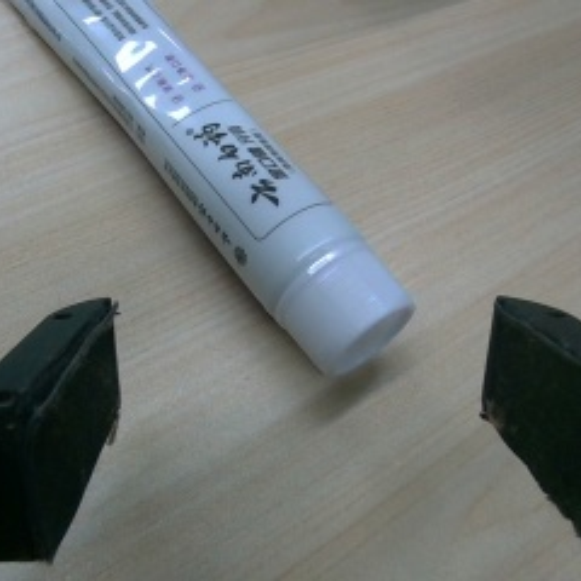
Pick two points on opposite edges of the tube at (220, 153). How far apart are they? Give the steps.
Real size ≈ 2.8 cm
Endpoints: (174, 193), (256, 124)
Size in the image = √((256 - 174)² + (193 - 124)²) = 107 px
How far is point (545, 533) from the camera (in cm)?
12.0
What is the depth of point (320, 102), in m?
0.186
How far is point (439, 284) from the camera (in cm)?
15.2
